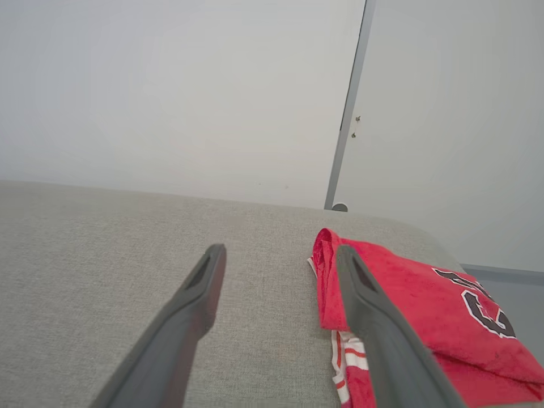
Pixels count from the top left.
Depth to the garment @ [425, 301], please. Measure in millimeters. Tell me briefly.

About 255 mm from the camera.

I want to know how far the spot at pixel [205, 79] is from the camera. Measure in millimeters. Tell me briefly.

Depth: 575 mm.

what is distance of the spot at pixel [120, 270] to the camera
Measure in millimeters. Answer in a sentence.

I'd say 297 mm.

Find the difference in distance from the camera, the spot at pixel [278, 191] versus the spot at pixel [440, 341]. Measure in millimeters. Tell me briefly.

About 471 mm.

What's the z-distance of the spot at pixel [391, 239] from the camera in millimeters? Answer in a sentence.

I'd say 426 mm.

What's the depth to the spot at pixel [515, 372] in millimeters? Tell me briefly.

About 233 mm.

